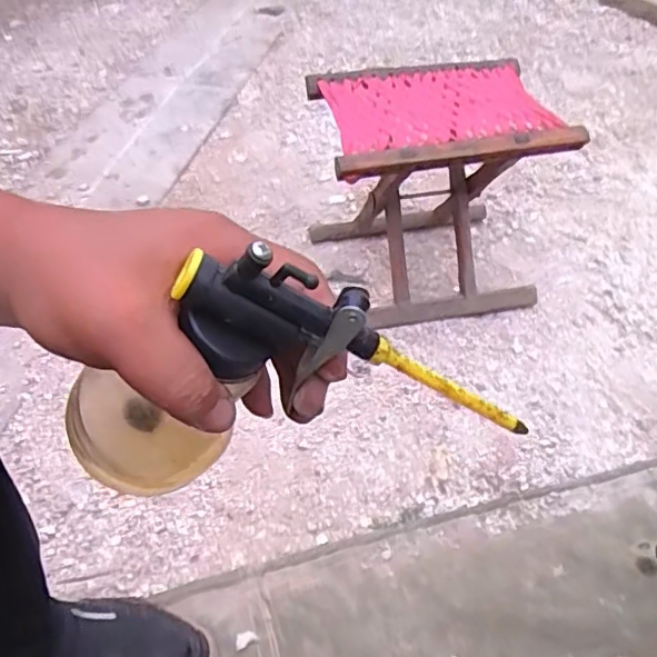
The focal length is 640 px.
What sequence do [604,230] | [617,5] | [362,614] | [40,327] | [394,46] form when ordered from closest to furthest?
[40,327], [362,614], [604,230], [394,46], [617,5]

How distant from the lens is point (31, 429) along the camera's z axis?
833 mm

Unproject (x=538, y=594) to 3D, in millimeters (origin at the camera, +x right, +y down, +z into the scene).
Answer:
(225, 285, 678)

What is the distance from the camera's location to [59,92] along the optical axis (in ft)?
4.892

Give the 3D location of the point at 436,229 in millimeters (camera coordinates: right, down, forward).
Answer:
(189, -173, 1130)

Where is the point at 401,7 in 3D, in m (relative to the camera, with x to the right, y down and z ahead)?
(0.194, -0.851, 1.728)

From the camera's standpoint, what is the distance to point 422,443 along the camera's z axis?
0.838 meters

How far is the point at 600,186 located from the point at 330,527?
85.3cm

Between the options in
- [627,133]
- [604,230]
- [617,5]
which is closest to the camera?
[604,230]

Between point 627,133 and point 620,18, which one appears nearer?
point 627,133

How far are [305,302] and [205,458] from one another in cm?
11.0

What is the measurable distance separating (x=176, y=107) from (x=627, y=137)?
96.6 cm

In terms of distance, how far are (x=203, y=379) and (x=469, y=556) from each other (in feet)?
1.871

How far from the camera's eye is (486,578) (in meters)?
0.690

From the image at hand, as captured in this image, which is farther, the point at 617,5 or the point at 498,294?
the point at 617,5

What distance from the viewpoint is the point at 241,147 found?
1.416 meters

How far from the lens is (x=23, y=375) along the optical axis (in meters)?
0.891

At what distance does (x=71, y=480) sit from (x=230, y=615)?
27.0cm

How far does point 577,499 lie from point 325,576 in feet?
1.040

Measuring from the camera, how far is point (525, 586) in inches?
26.93

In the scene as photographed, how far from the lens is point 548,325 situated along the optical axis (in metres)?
0.985

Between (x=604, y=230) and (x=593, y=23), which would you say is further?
(x=593, y=23)

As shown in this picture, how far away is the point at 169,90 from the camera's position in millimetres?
1500
